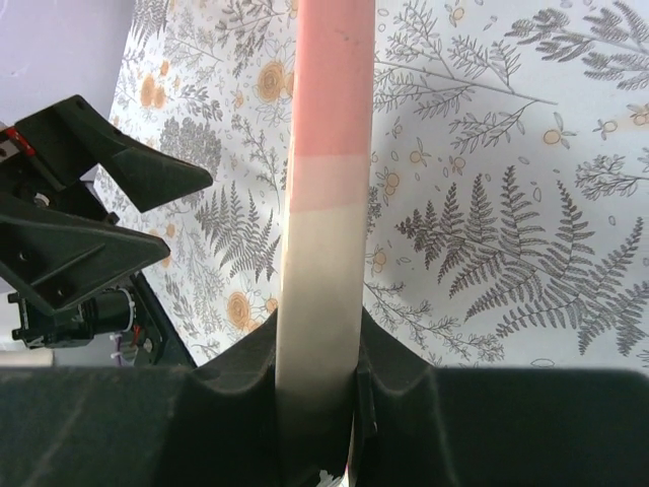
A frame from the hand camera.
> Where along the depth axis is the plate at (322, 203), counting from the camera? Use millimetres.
Around 76mm.
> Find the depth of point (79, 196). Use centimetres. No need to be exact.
Around 30cm.
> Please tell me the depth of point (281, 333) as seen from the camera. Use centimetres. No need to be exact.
Around 8cm.
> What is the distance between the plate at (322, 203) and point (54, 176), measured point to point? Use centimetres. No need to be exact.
Around 28cm.
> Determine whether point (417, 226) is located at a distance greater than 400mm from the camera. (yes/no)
No.
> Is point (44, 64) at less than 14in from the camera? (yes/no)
No.
